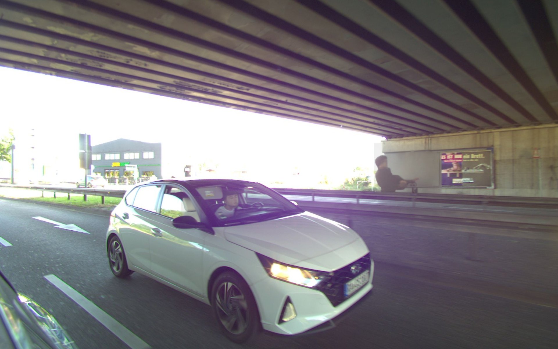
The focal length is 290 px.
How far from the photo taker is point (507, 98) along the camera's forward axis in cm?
1610

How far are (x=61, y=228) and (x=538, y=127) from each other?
85.5 feet

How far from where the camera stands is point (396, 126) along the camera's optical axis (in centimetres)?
2067

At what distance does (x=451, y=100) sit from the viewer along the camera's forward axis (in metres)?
16.3

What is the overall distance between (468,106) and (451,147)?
800cm

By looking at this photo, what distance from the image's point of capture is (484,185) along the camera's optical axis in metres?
20.7

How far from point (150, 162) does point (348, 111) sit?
44514mm

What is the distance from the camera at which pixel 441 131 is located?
75.6ft

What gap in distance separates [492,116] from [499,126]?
165 inches

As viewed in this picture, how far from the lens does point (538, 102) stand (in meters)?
14.5

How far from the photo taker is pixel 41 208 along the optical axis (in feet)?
45.0

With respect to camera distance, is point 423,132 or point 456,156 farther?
point 423,132

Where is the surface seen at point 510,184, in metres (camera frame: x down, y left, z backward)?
(0.75, -16.07, -19.77)

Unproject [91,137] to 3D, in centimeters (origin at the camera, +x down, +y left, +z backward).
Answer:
(-188, 983, -1553)

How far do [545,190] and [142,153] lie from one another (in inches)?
2130

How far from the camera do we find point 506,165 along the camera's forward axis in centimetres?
1991

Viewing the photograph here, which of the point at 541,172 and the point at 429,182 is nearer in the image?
the point at 541,172

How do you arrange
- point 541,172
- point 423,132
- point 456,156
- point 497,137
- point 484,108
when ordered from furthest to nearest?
point 423,132 > point 456,156 > point 497,137 > point 541,172 > point 484,108

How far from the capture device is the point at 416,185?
77.4ft

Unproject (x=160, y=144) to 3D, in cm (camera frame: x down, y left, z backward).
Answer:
(-508, 2037, -5194)

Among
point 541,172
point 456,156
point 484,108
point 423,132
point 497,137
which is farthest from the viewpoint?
point 423,132

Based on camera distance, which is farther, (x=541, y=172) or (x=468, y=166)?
(x=468, y=166)

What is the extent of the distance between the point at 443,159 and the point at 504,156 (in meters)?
3.64
